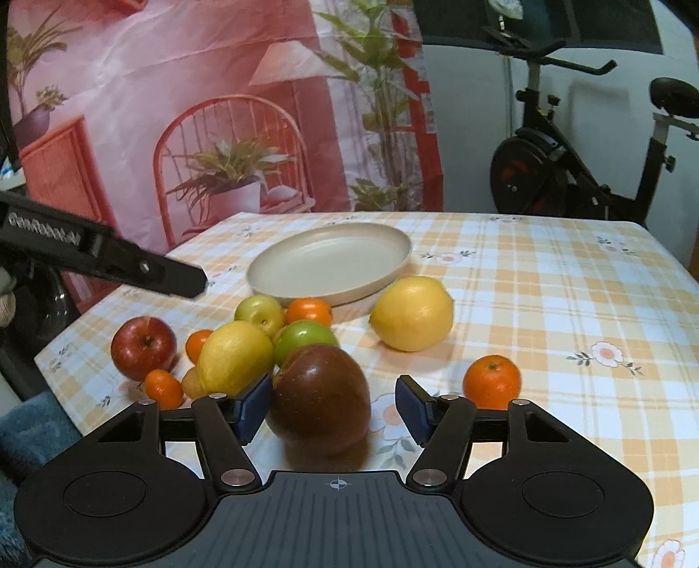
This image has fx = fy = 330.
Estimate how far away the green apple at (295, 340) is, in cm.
24.1
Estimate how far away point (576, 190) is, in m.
0.926
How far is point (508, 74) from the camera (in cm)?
119.4
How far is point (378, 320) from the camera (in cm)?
24.1
